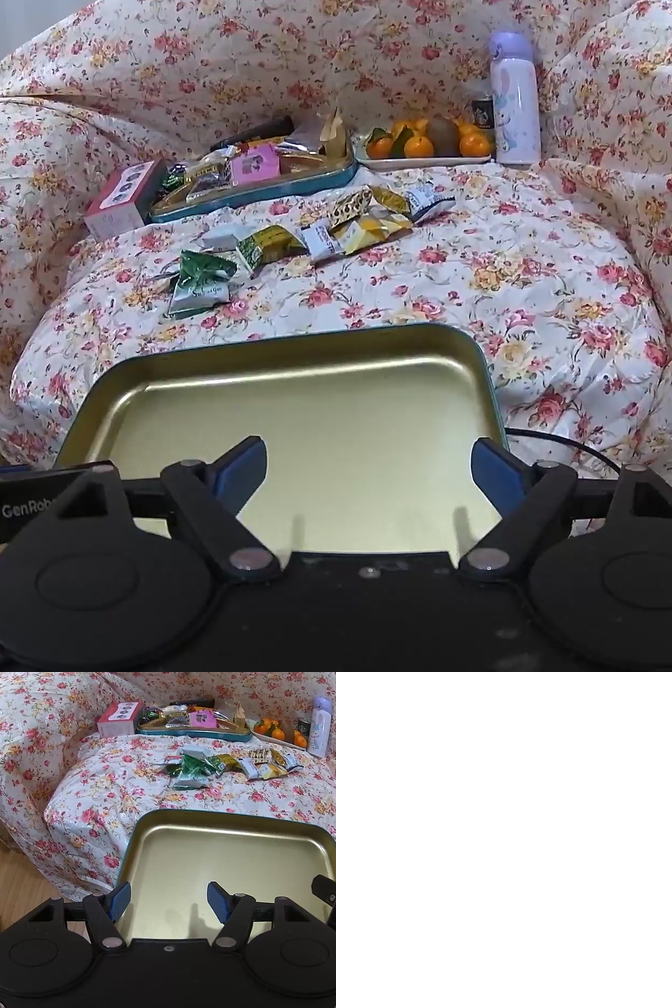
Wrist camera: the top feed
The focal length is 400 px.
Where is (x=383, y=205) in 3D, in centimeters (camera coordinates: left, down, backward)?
(-4.8, -13.8, -40.9)

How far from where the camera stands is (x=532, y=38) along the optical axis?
1.310 feet

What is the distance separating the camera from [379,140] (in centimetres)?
51.1

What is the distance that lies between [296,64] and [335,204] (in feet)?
0.922

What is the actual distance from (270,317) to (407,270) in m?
0.129

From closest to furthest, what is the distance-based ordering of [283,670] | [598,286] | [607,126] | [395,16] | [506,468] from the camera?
[283,670]
[506,468]
[598,286]
[607,126]
[395,16]

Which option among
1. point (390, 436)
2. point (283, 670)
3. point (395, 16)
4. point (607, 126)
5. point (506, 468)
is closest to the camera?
point (283, 670)

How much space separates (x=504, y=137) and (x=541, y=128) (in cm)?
8.1

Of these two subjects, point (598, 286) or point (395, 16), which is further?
point (395, 16)

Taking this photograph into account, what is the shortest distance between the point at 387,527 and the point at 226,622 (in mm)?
187

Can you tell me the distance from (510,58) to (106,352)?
1.949 ft

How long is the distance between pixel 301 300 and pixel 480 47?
460 millimetres

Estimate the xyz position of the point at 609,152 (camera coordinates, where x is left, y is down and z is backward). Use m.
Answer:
(-0.304, -0.214, -0.345)

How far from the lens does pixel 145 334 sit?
377mm

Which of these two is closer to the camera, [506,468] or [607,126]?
[506,468]

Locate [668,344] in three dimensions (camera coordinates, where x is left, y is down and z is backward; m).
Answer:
(-0.292, 0.006, -0.268)

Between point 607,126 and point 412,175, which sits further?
point 412,175

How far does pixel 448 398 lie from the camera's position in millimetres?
261

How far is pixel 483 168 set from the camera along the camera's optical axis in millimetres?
469

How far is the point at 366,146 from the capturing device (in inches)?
20.51

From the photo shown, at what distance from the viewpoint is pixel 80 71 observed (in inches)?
18.14

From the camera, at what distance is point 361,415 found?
0.875 feet

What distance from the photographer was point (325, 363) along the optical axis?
0.982 ft
